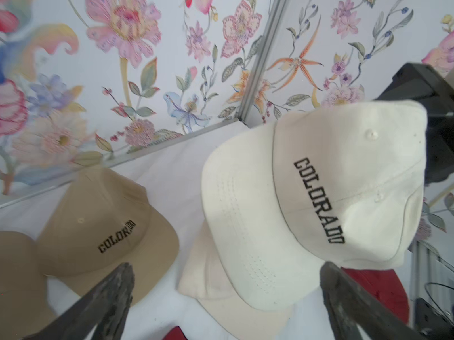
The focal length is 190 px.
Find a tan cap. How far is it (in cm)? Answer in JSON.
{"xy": [104, 229], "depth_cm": 30.4}
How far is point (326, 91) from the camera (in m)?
0.642
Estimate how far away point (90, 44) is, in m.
0.361
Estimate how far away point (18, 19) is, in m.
0.280
